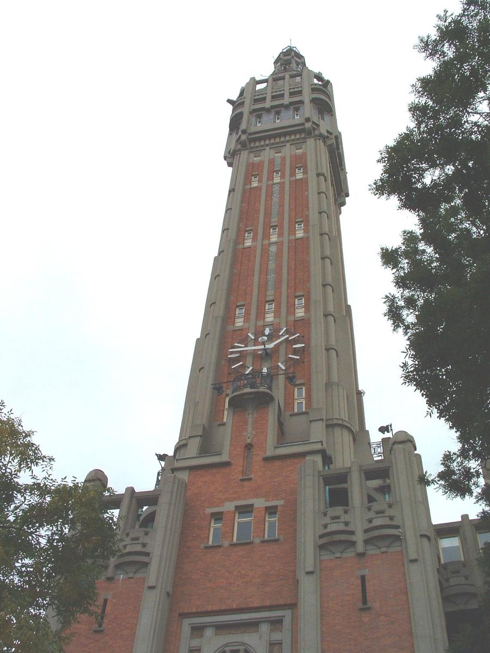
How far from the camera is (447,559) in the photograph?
1350 inches

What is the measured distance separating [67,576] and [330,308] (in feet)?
95.7

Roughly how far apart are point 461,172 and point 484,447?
8.74m

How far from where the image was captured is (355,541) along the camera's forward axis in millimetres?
30828

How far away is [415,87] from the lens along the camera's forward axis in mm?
25469

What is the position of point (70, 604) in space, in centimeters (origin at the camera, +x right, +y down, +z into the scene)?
(-507, 809, 2192)

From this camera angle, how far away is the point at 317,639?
28.0 metres

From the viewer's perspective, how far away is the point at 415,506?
3150 cm

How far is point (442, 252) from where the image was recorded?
23.0 metres

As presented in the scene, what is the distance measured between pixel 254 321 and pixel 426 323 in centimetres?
2626

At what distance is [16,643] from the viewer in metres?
18.5

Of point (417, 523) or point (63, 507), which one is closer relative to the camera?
point (63, 507)

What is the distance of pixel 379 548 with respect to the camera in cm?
3059

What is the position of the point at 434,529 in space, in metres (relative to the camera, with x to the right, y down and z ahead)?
(8.64, 9.24, 34.38)

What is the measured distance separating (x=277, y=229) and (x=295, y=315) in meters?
10.3

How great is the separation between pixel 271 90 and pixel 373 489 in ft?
153

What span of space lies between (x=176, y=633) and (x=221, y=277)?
26357 millimetres

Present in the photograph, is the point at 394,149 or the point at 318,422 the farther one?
the point at 318,422

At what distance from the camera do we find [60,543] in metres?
22.2

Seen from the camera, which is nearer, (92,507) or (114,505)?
(92,507)

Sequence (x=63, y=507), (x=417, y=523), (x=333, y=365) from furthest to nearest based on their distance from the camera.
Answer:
(x=333, y=365) → (x=417, y=523) → (x=63, y=507)

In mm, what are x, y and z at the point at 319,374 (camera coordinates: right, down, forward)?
(4176, 2657, 42094)

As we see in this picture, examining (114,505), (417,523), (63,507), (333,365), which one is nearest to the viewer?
(63,507)
